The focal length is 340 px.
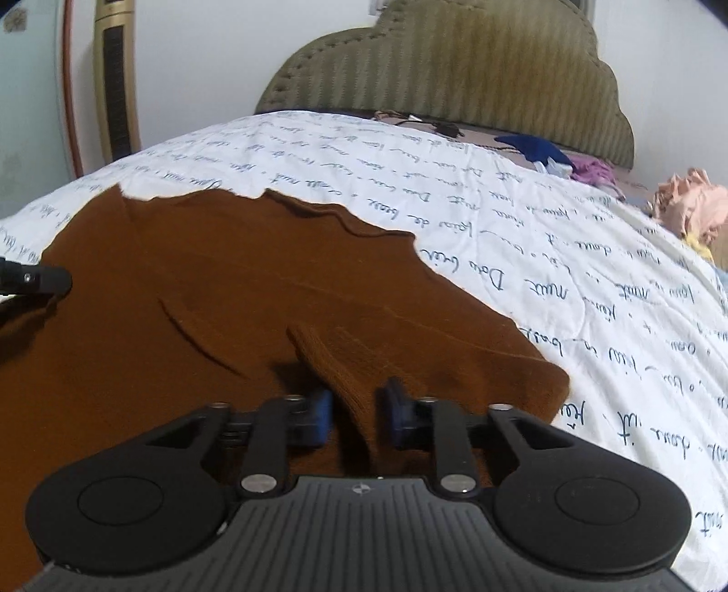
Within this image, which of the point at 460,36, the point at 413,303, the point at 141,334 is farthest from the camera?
the point at 460,36

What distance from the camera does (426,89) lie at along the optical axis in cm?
106.3

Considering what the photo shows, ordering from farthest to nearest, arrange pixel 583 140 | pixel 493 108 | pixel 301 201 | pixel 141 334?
1. pixel 583 140
2. pixel 493 108
3. pixel 301 201
4. pixel 141 334

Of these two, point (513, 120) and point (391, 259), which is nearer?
point (391, 259)

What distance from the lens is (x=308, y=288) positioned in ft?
0.756

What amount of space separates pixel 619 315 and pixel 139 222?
1.534 ft

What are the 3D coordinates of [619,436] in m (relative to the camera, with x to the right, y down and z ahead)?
(0.169, 0.085, 0.162)

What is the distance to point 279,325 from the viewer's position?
0.655ft

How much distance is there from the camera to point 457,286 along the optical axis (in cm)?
26.2

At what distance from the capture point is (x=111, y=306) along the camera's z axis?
186 mm

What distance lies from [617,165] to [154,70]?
2332 mm

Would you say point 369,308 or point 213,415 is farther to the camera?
point 369,308

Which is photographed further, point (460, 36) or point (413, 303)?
point (460, 36)

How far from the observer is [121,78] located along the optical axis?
61.4cm

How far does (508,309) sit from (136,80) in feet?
4.263

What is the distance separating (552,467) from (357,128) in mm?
628

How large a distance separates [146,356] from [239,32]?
1173 mm

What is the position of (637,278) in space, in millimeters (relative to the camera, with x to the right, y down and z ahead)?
(331, -33, 307)

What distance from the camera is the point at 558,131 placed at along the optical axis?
50.20 inches

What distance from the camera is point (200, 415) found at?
3.22 inches

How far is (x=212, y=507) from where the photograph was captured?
0.047m

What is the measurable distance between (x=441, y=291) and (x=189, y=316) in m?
0.179

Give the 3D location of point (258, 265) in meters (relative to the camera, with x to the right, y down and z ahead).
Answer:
(-0.077, -0.030, 0.245)
